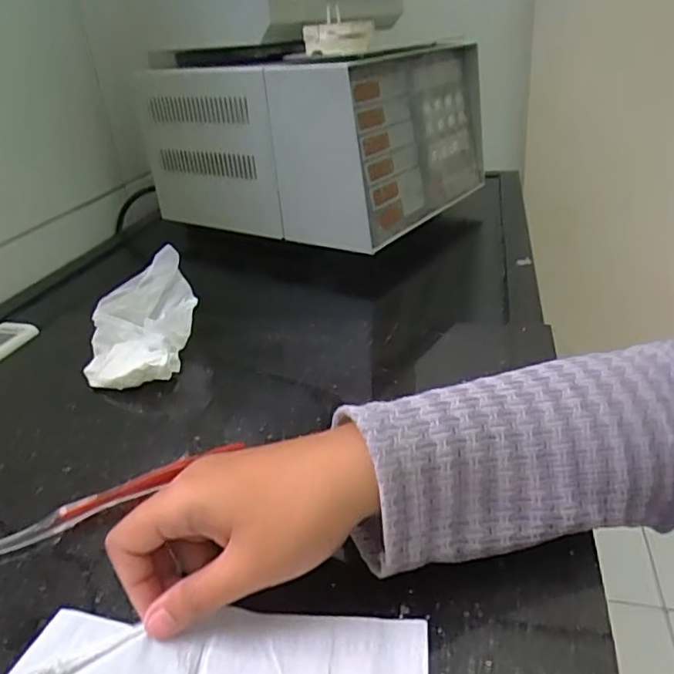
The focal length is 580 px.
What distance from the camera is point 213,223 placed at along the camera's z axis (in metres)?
0.783

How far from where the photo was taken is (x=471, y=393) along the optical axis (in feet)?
0.926

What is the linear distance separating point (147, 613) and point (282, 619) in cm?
6.0

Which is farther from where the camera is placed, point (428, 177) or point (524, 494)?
point (428, 177)

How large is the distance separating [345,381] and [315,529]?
0.205 meters

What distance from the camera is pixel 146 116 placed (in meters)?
0.756

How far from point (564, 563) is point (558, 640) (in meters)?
0.040

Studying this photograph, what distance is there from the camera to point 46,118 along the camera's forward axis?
2.704 feet

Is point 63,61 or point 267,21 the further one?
point 63,61

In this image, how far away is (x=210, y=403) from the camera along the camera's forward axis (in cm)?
43.7

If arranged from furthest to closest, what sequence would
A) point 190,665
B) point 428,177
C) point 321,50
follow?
1. point 428,177
2. point 321,50
3. point 190,665

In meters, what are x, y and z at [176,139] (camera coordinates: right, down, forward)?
(-0.206, -0.254, 0.748)

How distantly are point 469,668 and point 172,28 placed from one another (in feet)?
2.355

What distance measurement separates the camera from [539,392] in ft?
0.942

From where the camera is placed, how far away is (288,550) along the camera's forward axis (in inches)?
9.54

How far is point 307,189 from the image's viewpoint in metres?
0.678

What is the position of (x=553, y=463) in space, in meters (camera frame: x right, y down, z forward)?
(0.101, 0.059, 0.273)

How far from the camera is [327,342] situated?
499 mm

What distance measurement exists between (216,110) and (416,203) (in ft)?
0.877

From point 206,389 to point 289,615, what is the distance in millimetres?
223

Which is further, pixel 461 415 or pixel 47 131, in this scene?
pixel 47 131

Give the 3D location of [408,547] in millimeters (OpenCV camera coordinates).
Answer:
(32, 94, 260)

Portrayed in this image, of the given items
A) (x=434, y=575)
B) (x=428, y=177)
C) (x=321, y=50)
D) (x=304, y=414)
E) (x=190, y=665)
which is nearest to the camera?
(x=190, y=665)
